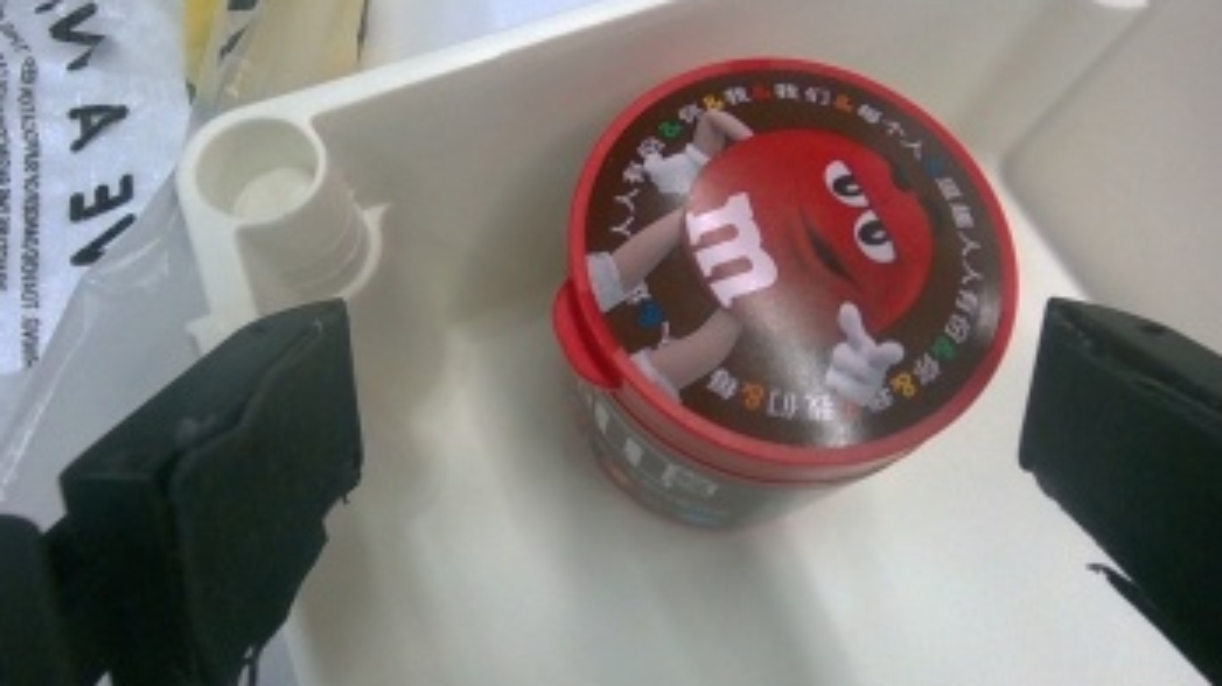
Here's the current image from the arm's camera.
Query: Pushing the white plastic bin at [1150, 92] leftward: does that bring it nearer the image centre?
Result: yes
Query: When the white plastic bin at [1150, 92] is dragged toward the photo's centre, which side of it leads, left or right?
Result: left
